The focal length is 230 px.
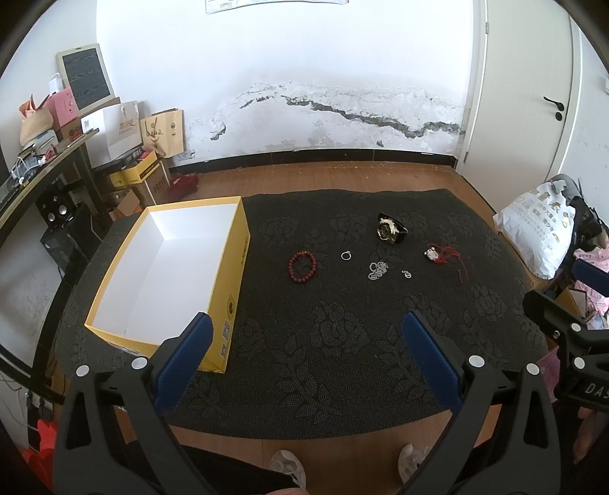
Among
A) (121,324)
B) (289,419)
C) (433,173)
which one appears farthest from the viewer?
(433,173)

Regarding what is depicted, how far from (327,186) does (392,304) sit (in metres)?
1.21

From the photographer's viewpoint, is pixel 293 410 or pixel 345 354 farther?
pixel 345 354

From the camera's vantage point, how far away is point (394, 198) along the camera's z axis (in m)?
0.61

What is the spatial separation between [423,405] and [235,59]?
71.60 inches

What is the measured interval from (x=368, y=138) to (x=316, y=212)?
1.36 m

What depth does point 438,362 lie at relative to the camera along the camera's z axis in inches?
2.82

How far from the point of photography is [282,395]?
287mm

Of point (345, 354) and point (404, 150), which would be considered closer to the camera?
point (345, 354)

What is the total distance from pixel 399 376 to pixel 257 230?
16.43 inches

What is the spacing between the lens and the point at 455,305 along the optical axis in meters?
0.37

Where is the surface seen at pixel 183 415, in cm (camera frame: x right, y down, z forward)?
(-18.6, 25.7, 25.1)

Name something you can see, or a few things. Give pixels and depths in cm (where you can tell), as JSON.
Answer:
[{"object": "silver ring", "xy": [345, 255]}, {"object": "open yellow box", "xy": [232, 266], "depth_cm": 37.4}, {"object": "dark flowered mat", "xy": [324, 342], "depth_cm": 34.6}, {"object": "red bead bracelet", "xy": [302, 265]}, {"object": "desk", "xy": [63, 155]}, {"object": "silver chain", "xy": [376, 269]}]

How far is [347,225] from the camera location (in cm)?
53.4

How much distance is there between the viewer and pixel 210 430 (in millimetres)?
240

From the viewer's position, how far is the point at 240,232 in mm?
429

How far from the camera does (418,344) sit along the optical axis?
0.09 m

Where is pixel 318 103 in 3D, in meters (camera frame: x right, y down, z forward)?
(0.093, -1.001, 1.413)
